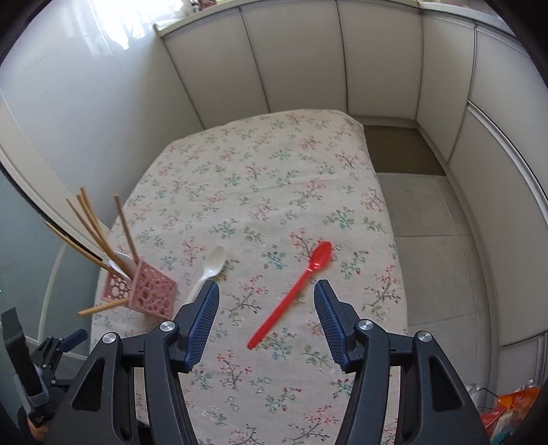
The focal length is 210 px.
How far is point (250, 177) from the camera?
1.458 feet

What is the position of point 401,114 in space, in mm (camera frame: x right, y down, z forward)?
(712, -623, 825)

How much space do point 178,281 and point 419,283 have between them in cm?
65.9

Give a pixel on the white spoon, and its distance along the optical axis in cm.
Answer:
(209, 270), 32.9 cm

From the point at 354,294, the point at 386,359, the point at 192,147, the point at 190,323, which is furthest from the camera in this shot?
the point at 192,147

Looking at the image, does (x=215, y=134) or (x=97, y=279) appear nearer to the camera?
(x=97, y=279)

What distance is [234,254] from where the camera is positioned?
1.137ft

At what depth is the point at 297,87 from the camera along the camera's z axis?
0.833 metres

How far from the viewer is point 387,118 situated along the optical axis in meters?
0.892

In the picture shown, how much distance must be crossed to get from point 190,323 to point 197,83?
1160 millimetres

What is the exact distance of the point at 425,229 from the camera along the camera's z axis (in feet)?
1.976

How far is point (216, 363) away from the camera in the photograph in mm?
255

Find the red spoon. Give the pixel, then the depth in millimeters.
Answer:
(291, 294), 283 millimeters

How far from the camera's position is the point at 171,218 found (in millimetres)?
433

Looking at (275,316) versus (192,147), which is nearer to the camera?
(275,316)

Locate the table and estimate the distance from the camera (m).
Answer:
[274, 171], 0.437 m

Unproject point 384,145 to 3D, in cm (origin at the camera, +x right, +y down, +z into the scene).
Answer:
(58.6, -43.0, 87.1)

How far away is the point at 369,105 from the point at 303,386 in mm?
1149

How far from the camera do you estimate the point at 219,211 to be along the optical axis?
0.410 meters

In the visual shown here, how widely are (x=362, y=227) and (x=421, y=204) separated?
1.881 feet
